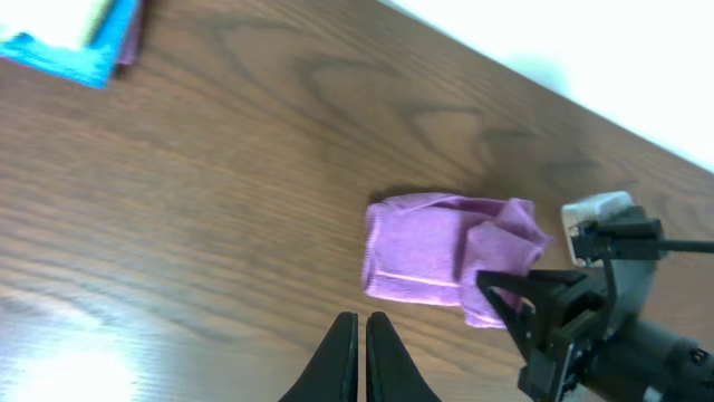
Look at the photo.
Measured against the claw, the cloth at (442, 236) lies right.
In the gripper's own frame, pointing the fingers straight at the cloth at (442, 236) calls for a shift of 0.081 m to the right and 0.114 m down.
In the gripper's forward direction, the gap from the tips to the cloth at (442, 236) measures 0.234 m.
